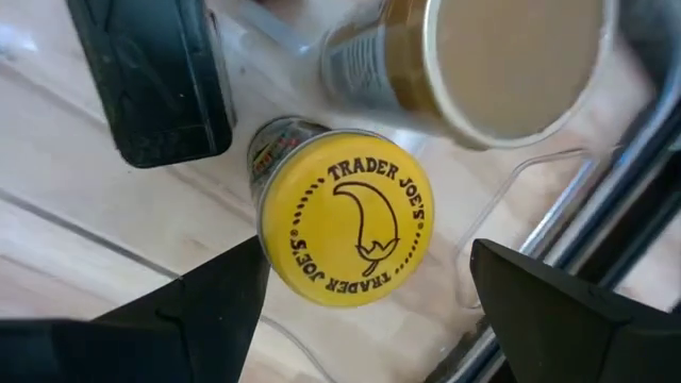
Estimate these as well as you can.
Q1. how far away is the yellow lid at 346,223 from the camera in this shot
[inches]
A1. 3.6 in

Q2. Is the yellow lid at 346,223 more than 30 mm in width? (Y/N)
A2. Y

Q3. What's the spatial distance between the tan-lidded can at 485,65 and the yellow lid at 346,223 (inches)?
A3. 2.1 in

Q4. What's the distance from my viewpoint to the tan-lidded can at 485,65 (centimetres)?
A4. 8.7 cm

